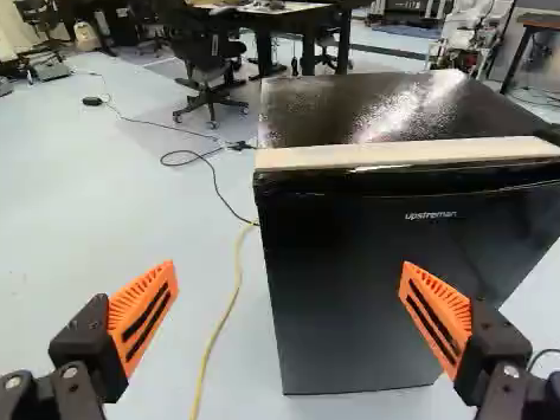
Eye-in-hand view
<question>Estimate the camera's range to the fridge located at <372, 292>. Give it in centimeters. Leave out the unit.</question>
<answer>50.2</answer>
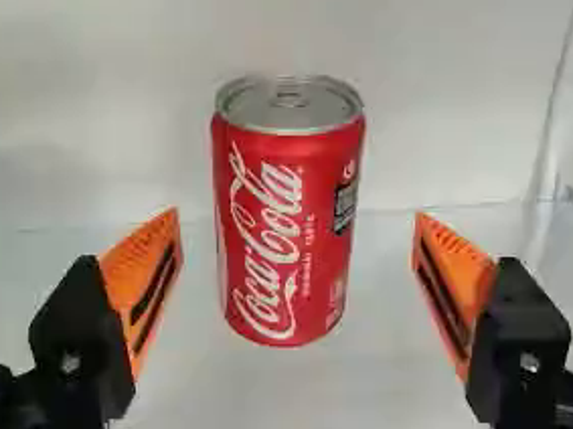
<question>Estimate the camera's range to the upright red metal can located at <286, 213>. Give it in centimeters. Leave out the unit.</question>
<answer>17.1</answer>
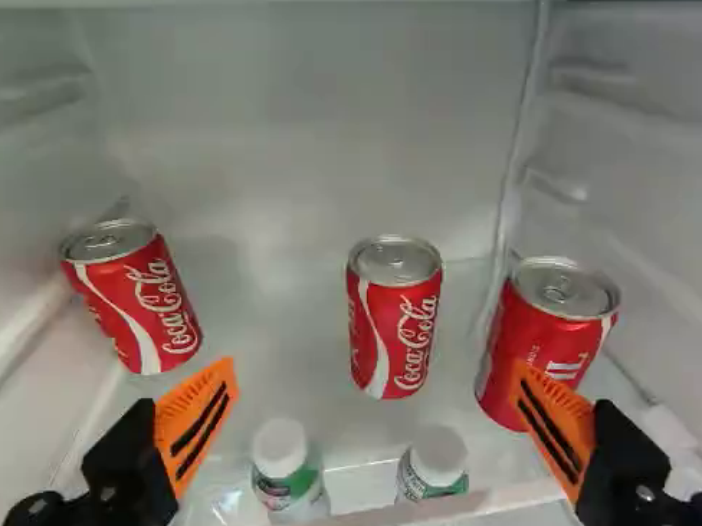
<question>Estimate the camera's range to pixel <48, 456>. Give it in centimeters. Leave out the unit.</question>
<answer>20.1</answer>
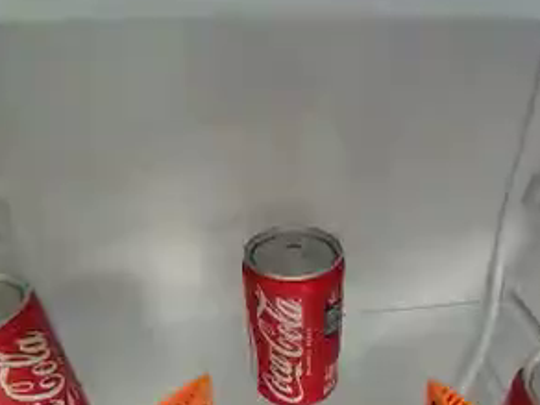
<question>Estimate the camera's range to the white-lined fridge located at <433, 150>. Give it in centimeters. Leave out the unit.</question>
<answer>32.1</answer>
